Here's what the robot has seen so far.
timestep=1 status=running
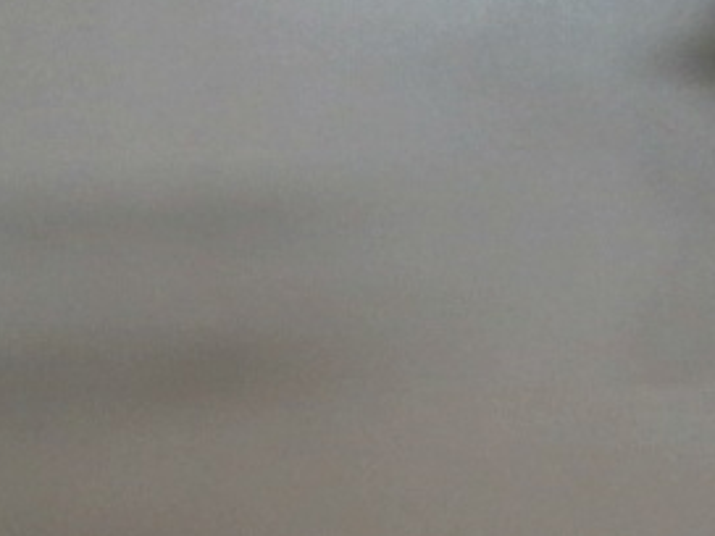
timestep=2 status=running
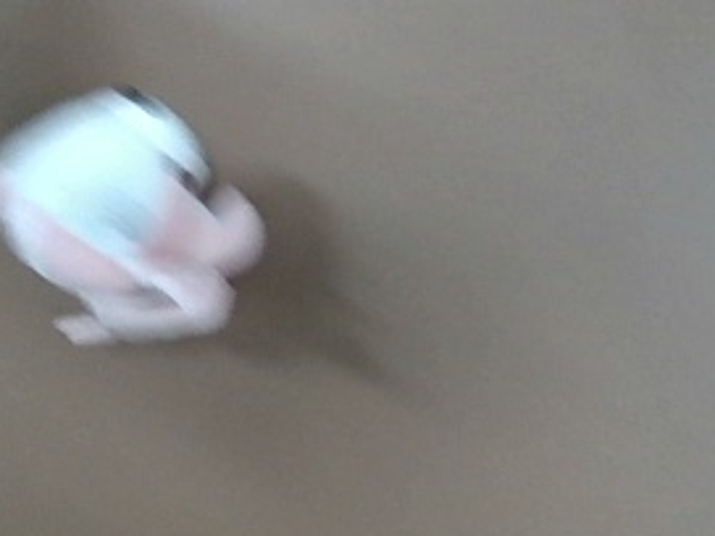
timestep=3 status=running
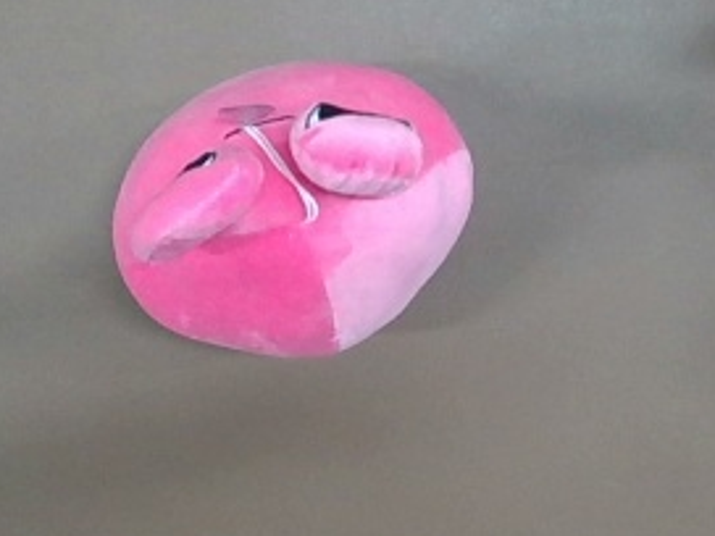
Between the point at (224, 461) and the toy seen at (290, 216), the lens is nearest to the toy seen at (290, 216).
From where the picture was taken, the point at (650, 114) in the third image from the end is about 24.2 inches away.
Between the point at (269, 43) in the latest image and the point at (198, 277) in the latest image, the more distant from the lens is the point at (269, 43) in the latest image.
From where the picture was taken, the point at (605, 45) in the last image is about 23.0 inches away.
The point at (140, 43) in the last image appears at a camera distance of 23.3 inches.
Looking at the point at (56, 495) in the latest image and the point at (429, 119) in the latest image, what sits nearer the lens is the point at (429, 119) in the latest image.
